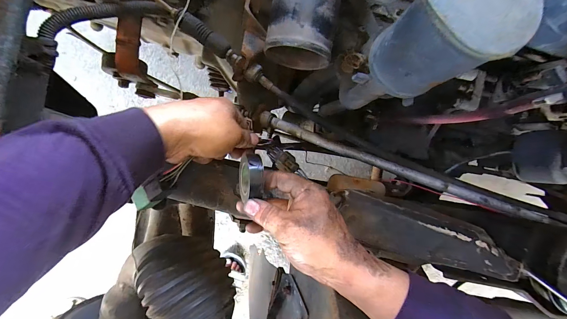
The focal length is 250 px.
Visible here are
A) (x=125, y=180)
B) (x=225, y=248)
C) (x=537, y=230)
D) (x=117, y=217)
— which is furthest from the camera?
(x=225, y=248)

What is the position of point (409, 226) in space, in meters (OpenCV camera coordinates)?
(0.153, 0.080, 0.308)

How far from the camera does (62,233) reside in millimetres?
174

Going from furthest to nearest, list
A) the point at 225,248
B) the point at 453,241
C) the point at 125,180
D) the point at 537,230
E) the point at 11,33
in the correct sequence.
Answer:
the point at 225,248 → the point at 537,230 → the point at 453,241 → the point at 11,33 → the point at 125,180

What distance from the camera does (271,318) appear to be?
1.664 ft

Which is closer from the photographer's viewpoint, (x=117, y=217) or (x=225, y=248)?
(x=117, y=217)

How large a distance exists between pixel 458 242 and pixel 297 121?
1.364 feet

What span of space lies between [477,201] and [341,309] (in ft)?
0.985

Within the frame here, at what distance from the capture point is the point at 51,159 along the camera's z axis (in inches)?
6.62

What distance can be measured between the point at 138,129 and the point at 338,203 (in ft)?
0.782

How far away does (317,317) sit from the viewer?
32.3 centimetres

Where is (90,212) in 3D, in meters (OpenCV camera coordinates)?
(-0.144, 0.040, 0.189)

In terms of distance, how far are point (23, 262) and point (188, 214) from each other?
44.0 cm

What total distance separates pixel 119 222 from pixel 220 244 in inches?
14.05

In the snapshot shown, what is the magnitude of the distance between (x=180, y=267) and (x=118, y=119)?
10.14 inches

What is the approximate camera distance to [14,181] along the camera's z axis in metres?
0.152

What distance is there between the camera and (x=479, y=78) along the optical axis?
352mm

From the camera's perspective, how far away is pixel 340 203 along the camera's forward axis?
32.7 centimetres

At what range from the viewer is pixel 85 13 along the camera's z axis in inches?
14.40

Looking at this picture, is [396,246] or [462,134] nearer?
[396,246]

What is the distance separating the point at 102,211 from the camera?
0.199 m

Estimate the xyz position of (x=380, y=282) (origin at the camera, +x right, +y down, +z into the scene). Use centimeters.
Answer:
(8.7, 11.0, 22.9)
